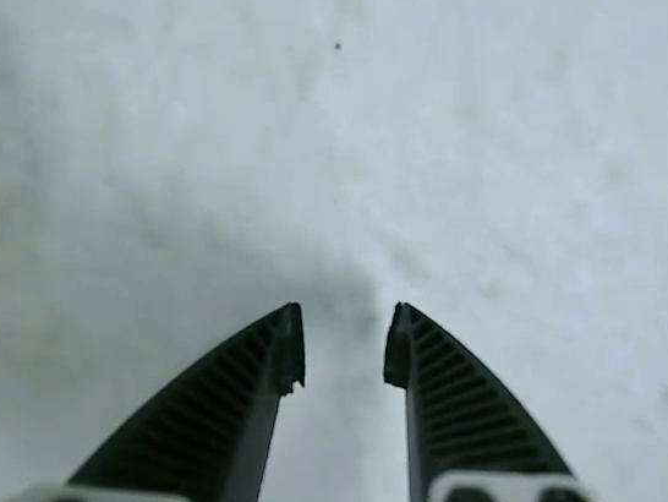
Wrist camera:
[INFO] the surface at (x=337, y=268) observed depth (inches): 5.2
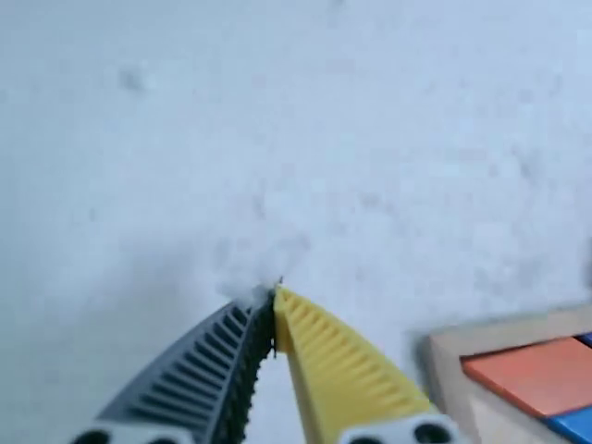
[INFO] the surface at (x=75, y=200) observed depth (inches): 7.1
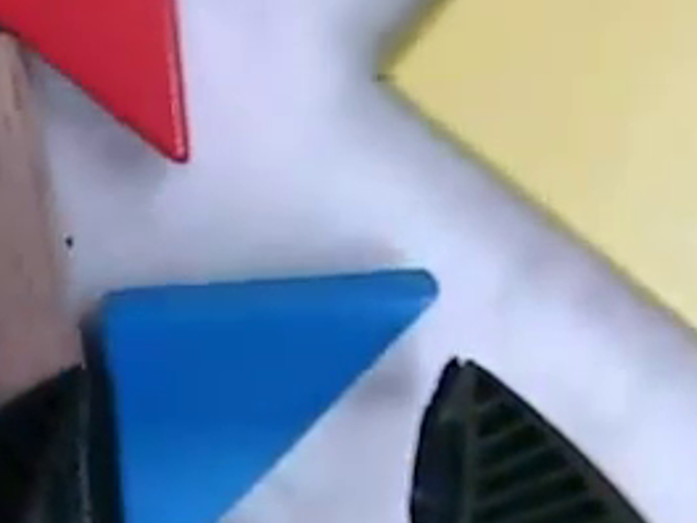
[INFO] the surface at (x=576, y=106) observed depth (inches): 4.8
